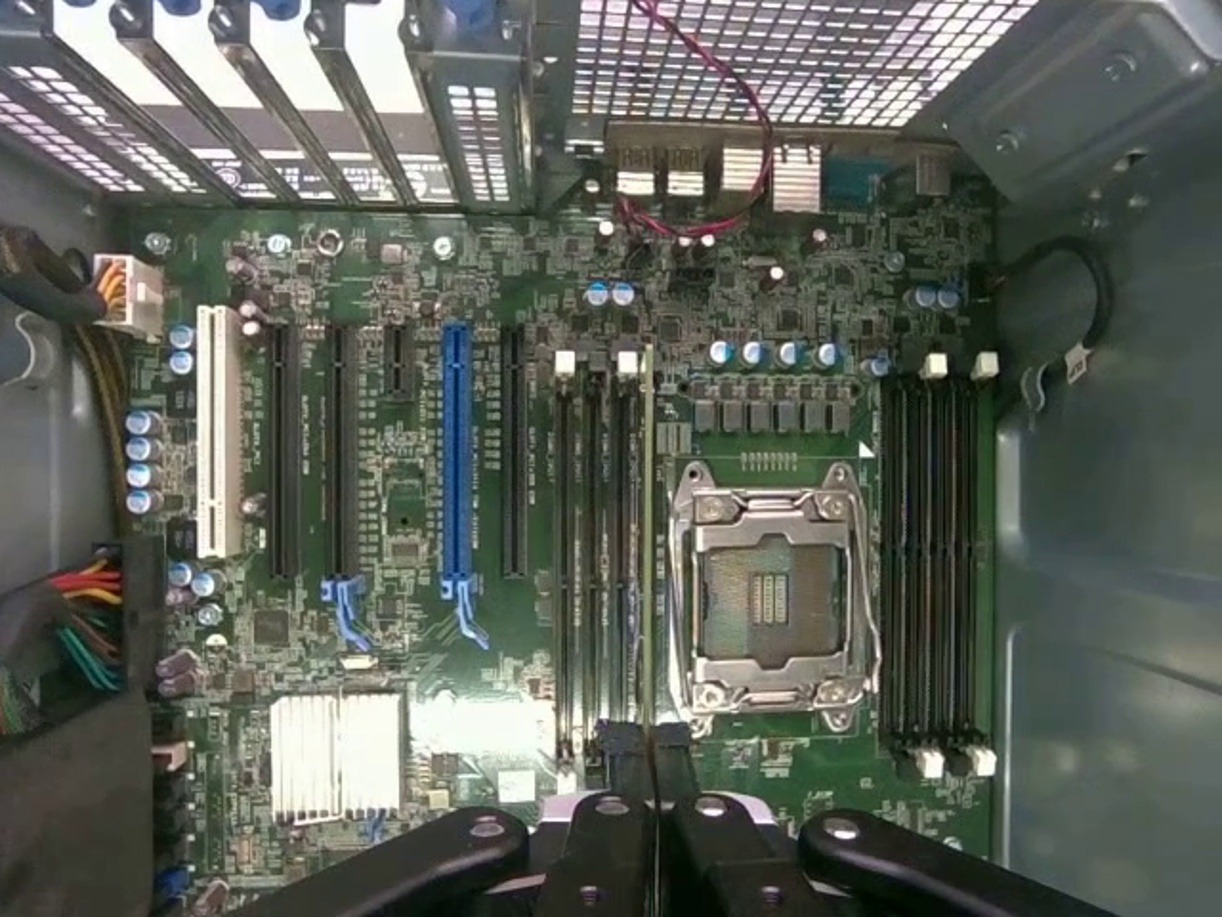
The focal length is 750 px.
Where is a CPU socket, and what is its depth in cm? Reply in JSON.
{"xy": [774, 631], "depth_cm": 28.2}
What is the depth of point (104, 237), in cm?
25.7
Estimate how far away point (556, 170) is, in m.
0.265
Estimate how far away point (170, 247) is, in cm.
26.4
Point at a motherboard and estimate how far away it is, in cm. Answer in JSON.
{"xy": [503, 486], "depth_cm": 27.3}
